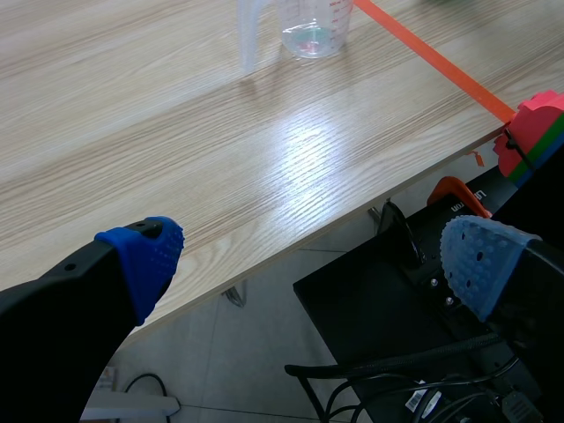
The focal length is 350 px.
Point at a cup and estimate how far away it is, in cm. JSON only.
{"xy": [314, 25], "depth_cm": 34.6}
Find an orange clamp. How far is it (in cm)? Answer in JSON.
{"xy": [459, 193], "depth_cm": 52.7}
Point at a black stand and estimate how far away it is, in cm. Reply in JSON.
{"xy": [397, 309], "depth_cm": 47.1}
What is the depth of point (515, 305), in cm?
8.6
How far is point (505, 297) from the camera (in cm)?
8.9
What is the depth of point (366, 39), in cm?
39.7
